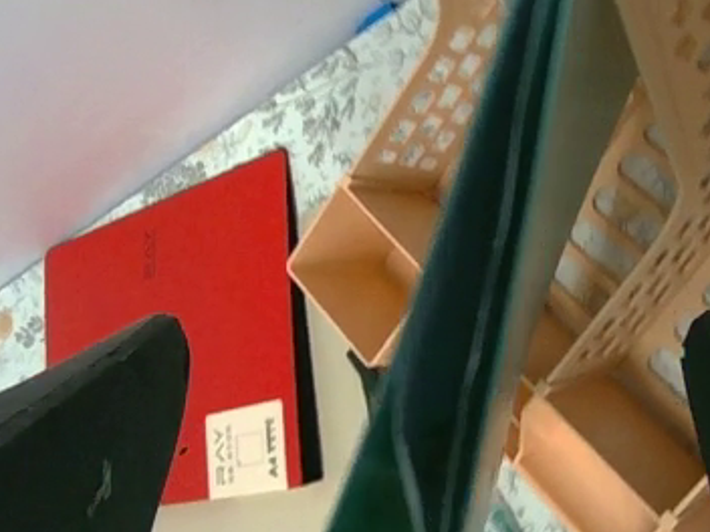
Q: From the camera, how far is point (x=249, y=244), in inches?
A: 25.2in or so.
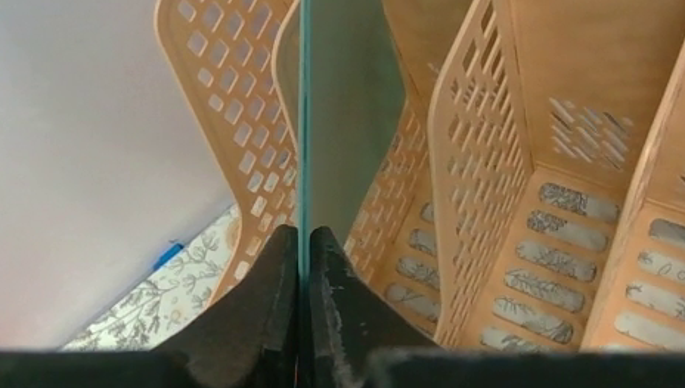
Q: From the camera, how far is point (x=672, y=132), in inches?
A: 14.1in or so.
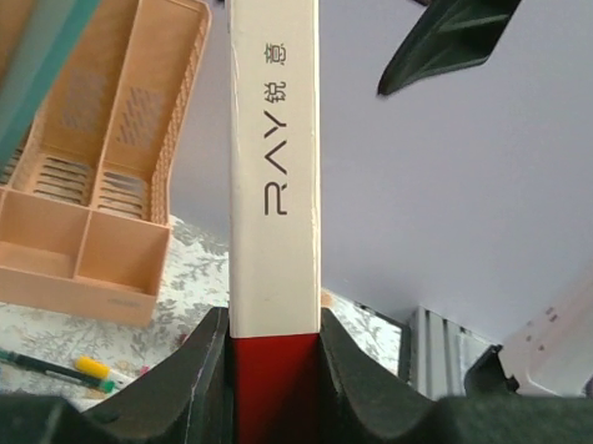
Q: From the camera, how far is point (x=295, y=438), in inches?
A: 4.6in or so.
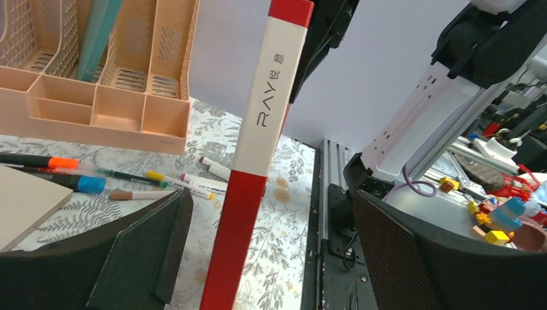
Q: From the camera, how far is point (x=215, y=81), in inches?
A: 31.1in or so.
